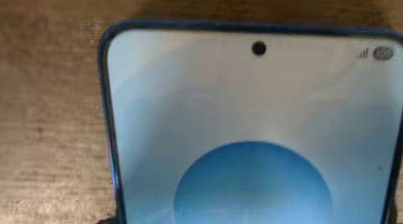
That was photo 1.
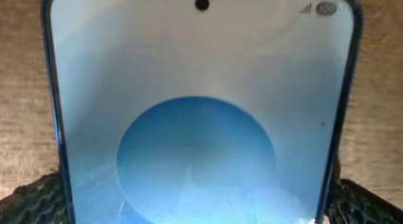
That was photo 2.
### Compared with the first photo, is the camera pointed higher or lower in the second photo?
lower

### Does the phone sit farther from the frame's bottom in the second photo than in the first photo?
yes

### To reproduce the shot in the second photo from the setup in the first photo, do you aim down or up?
down

